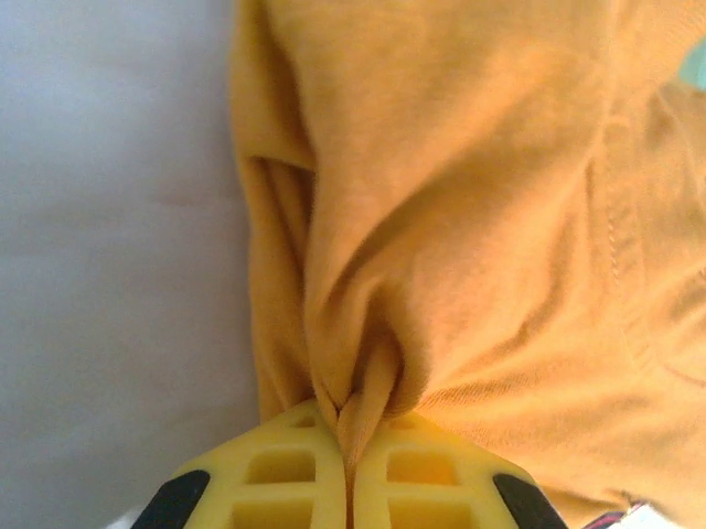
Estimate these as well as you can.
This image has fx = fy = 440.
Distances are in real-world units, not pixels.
Straight-line distance, the spot at column 201, row 319 to the spot at column 393, row 191: 0.050m.
The real-world distance between the spot at column 64, row 400 and the spot at column 159, row 323 is approximately 0.019m.
Of the two, the spot at column 474, row 149 and the spot at column 159, row 323, the farther is the spot at column 474, row 149.
Measured from the camera, the spot at column 393, row 191 is 0.098m away.
